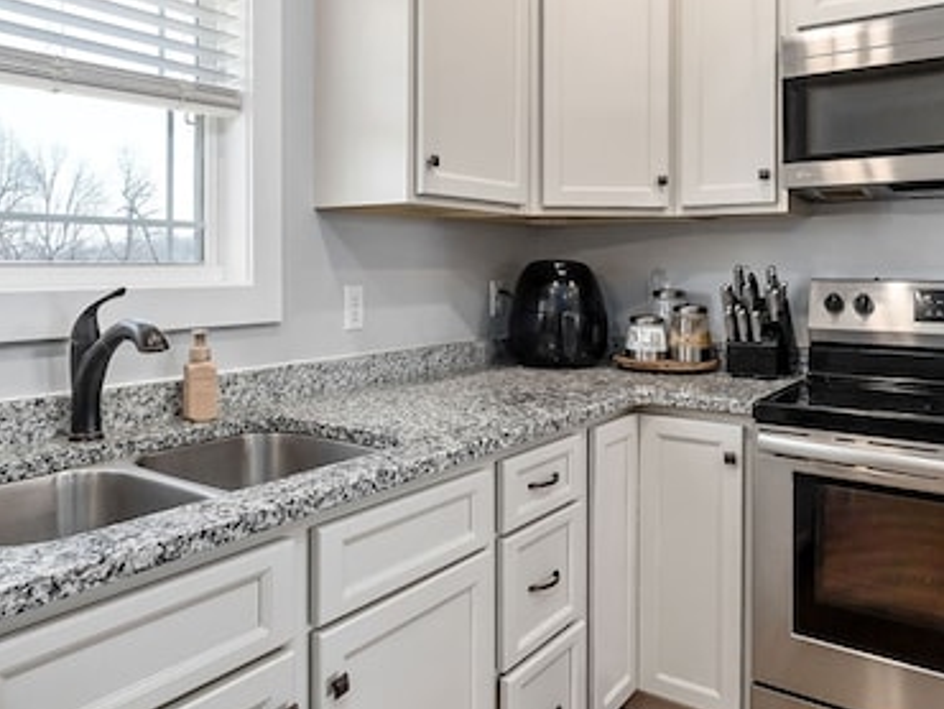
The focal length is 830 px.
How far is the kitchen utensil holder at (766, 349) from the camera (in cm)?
235.2
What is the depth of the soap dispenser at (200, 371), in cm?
171.3
